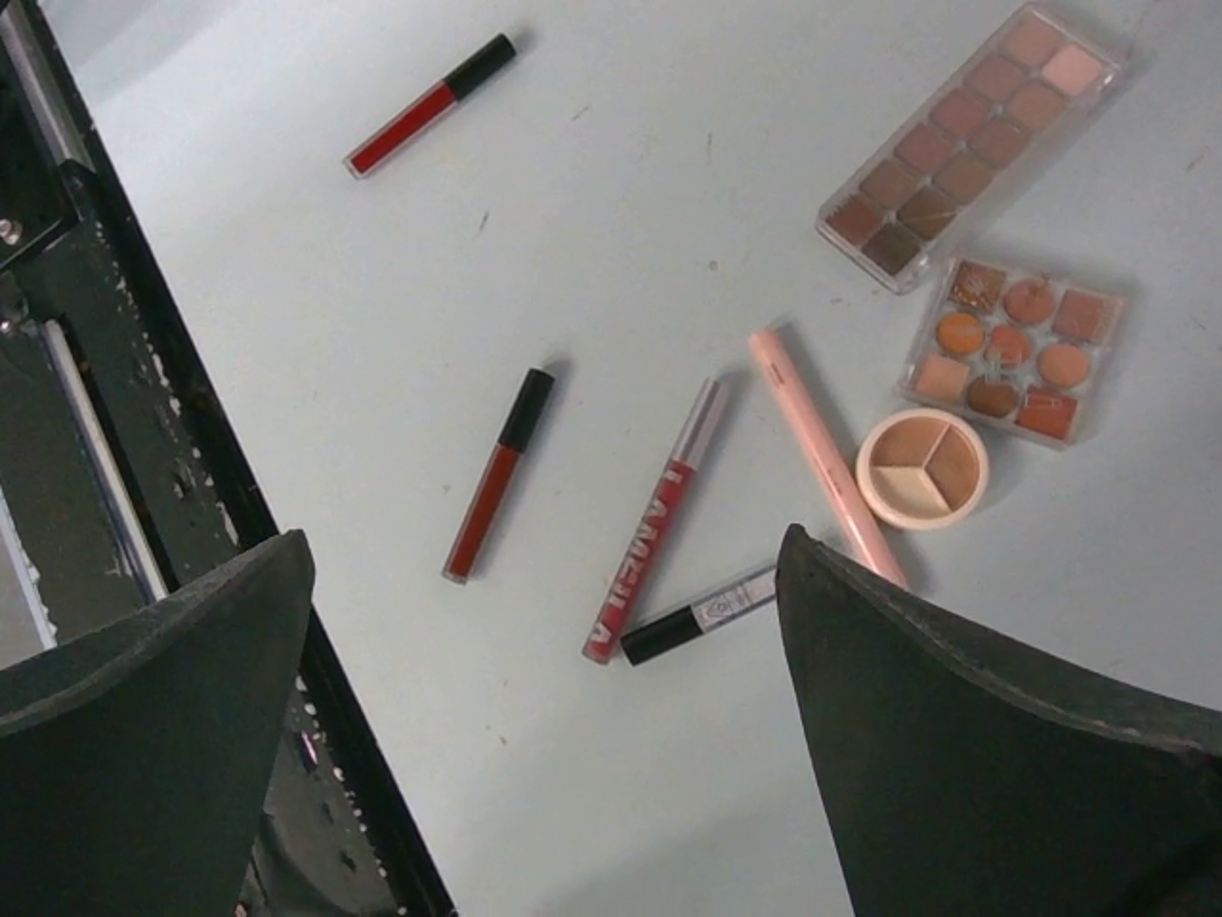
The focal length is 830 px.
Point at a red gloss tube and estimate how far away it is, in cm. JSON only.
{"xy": [539, 383], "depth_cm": 37.9}
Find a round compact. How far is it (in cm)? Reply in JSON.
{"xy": [921, 459], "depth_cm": 33.1}
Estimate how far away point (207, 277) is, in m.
0.447
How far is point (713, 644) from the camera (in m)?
0.354
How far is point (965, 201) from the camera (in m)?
0.350
